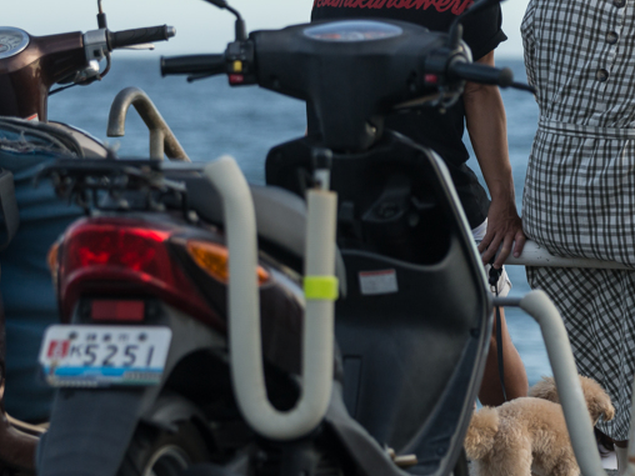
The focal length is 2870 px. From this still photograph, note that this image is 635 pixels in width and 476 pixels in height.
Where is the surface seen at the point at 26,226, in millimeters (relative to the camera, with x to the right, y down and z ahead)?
(-791, -31, 7801)

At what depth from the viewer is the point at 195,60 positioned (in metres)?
6.71

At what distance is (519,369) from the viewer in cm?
1035

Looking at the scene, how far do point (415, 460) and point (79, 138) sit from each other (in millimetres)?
2025

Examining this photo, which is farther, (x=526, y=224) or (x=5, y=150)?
(x=526, y=224)

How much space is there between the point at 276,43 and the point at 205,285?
124 centimetres

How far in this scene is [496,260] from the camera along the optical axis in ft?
32.6

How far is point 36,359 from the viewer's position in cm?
774

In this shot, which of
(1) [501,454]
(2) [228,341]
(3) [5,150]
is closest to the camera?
(2) [228,341]

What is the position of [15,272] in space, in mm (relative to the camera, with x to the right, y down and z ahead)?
(-827, 96, 7849)

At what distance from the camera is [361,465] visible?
5.68 m

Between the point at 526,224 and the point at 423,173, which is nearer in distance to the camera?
the point at 423,173

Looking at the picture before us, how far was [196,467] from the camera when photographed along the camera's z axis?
5.10 metres

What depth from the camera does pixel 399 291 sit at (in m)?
6.64

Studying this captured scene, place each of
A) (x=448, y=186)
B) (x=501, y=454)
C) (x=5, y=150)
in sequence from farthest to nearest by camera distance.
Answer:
(x=501, y=454), (x=5, y=150), (x=448, y=186)

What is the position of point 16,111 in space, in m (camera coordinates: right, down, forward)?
(-0.90, -0.38, 8.54)

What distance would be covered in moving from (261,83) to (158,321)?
1407 mm

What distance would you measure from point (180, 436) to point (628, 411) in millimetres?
4951

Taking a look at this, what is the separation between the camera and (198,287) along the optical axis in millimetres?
5271

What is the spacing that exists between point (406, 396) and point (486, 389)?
13.1ft

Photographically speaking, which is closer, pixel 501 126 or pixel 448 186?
pixel 448 186

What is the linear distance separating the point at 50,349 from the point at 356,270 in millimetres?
1528

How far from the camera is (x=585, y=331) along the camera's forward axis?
1033 cm
